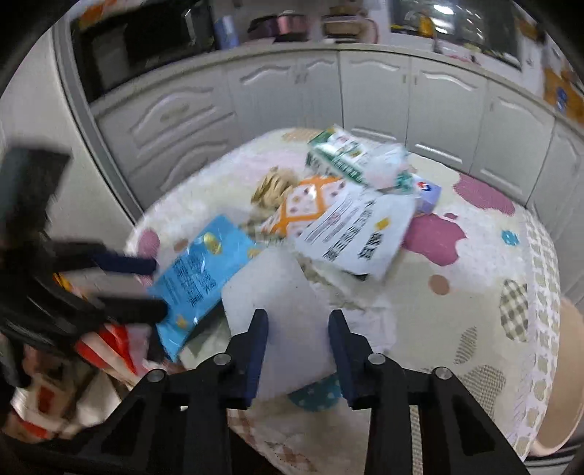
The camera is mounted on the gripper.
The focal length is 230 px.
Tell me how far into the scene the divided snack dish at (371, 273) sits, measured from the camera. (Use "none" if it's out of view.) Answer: none
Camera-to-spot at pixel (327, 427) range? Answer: 4.4 inches
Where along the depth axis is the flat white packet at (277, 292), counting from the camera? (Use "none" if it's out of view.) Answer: 4.6 inches
